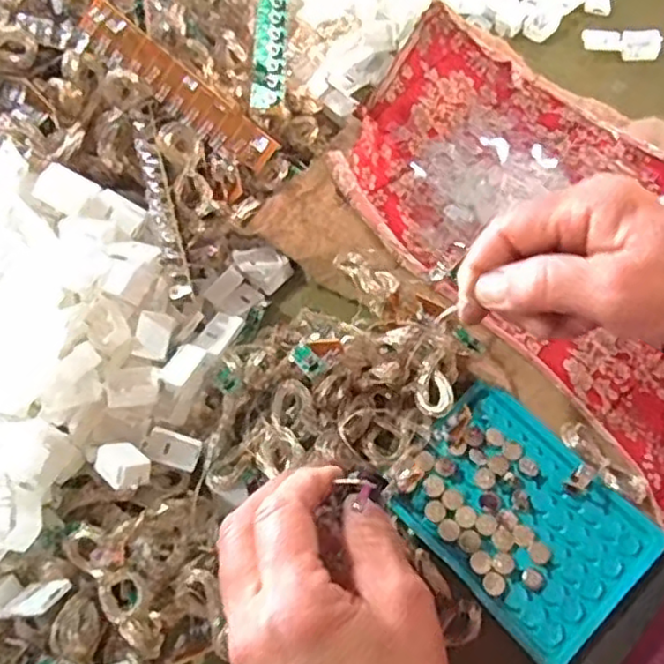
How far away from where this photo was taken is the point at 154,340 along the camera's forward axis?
1.182 feet

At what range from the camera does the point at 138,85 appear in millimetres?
391

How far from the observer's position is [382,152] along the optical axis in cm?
46.1

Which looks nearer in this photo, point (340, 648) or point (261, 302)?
point (340, 648)

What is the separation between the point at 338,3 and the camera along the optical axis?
50.2 cm

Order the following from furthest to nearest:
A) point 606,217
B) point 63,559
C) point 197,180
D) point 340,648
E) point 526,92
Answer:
point 526,92
point 197,180
point 63,559
point 606,217
point 340,648

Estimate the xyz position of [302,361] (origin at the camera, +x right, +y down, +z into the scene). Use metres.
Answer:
(-0.015, 0.015, 0.339)

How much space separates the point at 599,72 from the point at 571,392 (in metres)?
0.257

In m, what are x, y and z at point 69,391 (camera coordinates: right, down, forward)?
(-0.129, 0.030, 0.342)

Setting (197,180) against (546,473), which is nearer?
(546,473)

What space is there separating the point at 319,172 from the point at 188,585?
252 millimetres

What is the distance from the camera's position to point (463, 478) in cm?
37.1

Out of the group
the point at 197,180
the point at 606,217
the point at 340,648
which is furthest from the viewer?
the point at 197,180

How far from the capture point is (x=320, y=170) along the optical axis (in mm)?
430

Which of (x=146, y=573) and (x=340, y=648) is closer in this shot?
(x=340, y=648)

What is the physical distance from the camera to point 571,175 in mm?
444

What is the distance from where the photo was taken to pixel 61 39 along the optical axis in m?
0.402

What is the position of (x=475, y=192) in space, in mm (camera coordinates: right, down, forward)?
(94, -91, 437)

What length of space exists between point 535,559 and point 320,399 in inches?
5.58

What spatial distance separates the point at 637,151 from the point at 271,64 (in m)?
0.242

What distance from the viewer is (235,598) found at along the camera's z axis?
268mm

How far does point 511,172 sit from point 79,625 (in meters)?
0.363

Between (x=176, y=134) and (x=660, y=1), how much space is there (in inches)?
14.89
